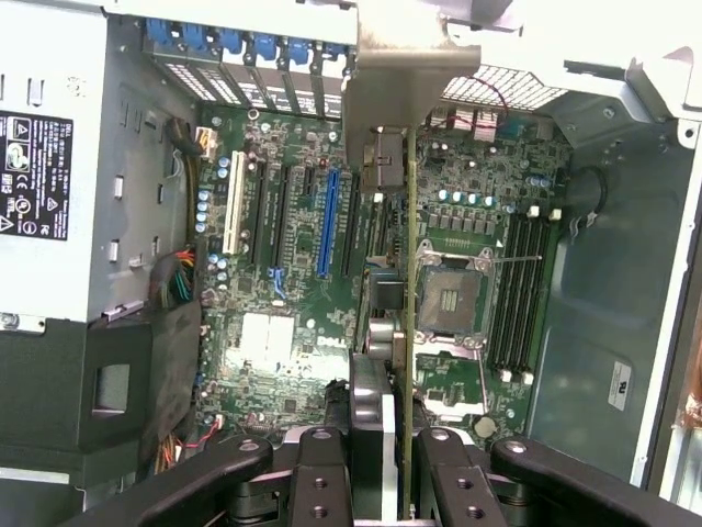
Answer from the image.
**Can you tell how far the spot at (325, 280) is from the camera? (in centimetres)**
38.4 centimetres

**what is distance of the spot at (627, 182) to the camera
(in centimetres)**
29.9 centimetres

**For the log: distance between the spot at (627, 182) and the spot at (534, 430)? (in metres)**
0.228 metres

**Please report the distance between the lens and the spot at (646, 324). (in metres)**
0.260 metres

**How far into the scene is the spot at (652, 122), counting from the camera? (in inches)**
9.8 inches

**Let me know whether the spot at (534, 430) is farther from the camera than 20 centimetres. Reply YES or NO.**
YES

